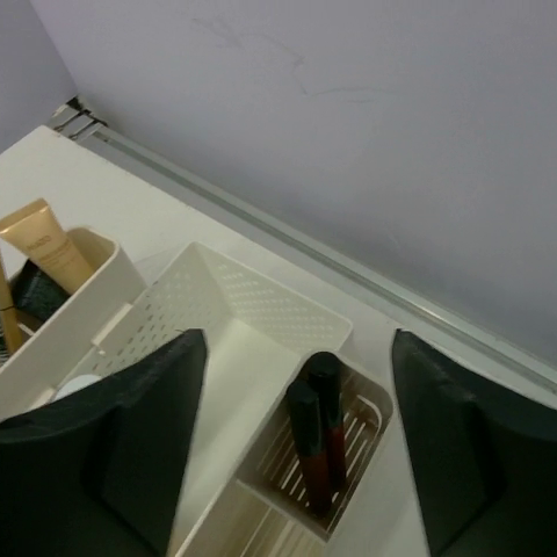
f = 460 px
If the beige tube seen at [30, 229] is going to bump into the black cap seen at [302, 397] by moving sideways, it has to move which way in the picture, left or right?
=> right
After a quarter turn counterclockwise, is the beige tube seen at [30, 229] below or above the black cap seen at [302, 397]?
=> below
